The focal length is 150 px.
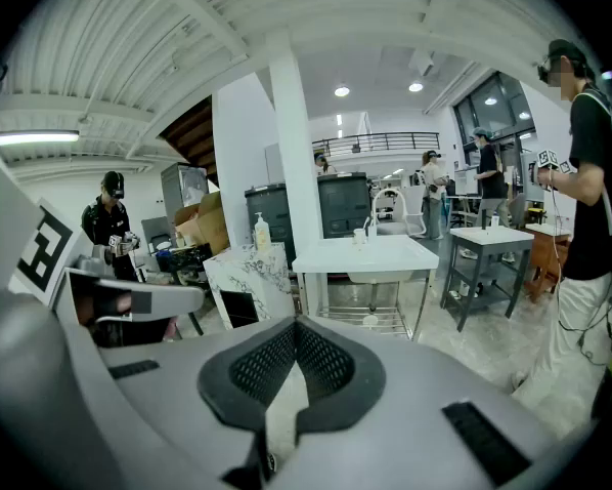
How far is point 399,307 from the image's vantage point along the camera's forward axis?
3.571ft

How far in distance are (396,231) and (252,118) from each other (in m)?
2.602

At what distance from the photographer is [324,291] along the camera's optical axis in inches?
54.32

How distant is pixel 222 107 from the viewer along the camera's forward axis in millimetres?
1297

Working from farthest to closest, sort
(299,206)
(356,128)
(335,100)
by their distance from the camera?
(356,128) → (335,100) → (299,206)

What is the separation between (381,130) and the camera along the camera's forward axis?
4.943m

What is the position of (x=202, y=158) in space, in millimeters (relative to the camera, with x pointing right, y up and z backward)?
(-1959, 1651, -2344)

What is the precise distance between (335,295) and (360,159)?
5.908 meters

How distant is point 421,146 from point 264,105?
242.78 inches

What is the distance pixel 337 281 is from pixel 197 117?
9.630 ft

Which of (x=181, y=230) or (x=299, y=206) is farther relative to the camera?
(x=181, y=230)

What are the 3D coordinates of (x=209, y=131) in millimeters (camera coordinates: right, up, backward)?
(-1529, 1817, -1869)

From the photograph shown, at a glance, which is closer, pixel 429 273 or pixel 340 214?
pixel 429 273

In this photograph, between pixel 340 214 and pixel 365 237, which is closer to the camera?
pixel 365 237

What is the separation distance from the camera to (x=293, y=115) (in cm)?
96.9

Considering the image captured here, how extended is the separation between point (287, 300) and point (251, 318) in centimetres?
35.8

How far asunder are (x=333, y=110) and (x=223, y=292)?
22.034 feet

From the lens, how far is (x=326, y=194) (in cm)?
138.3

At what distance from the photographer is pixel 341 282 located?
4.782 ft

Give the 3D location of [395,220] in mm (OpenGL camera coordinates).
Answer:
(1139, 302, -1808)

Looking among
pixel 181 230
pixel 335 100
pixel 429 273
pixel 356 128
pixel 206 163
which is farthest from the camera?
pixel 356 128

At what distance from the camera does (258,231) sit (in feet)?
3.870

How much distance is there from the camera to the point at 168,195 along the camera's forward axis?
1778 millimetres
